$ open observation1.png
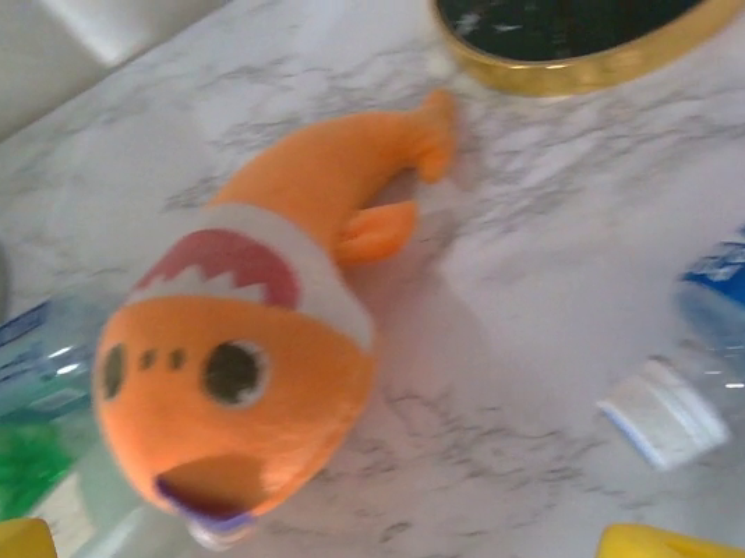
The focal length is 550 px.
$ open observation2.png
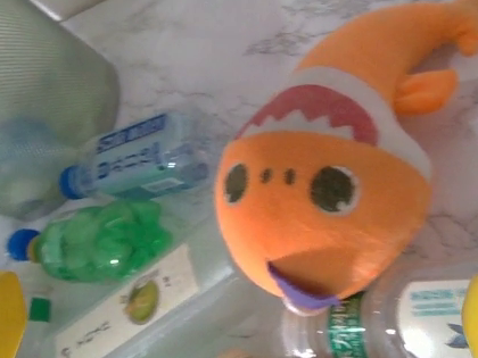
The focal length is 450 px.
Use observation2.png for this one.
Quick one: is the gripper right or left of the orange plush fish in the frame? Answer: Left
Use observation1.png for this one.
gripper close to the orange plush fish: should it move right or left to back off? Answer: Right
